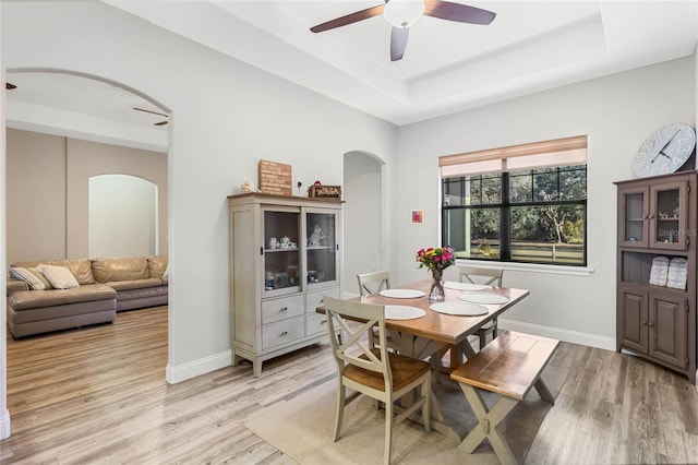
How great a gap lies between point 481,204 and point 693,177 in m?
2.13

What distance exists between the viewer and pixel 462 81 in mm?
4090

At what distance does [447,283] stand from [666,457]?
1.84 m

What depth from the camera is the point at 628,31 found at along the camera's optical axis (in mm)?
2811

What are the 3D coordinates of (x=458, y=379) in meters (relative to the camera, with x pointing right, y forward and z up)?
(0.63, 1.98, -0.84)

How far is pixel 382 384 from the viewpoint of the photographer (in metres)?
1.97

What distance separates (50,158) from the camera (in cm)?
548

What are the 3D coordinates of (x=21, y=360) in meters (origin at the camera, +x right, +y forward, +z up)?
(-3.24, 3.41, -1.27)

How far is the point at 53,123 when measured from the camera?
201 inches

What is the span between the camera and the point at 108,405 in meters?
2.54

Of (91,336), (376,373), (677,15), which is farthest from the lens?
(91,336)

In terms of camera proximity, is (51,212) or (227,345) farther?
(51,212)

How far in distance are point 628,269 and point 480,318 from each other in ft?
7.52

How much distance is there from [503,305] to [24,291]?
5624 mm

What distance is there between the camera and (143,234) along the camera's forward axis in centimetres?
739

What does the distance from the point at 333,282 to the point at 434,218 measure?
1981mm

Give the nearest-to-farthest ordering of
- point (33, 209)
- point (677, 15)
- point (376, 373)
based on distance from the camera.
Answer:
1. point (376, 373)
2. point (677, 15)
3. point (33, 209)

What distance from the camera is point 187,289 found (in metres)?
2.99

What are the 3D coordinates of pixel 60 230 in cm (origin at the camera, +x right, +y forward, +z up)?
(-466, 558, 3)

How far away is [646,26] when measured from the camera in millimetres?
2746

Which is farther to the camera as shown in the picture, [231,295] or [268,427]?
[231,295]

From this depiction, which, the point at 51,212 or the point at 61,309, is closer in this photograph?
the point at 61,309

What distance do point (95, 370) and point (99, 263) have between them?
3063 mm
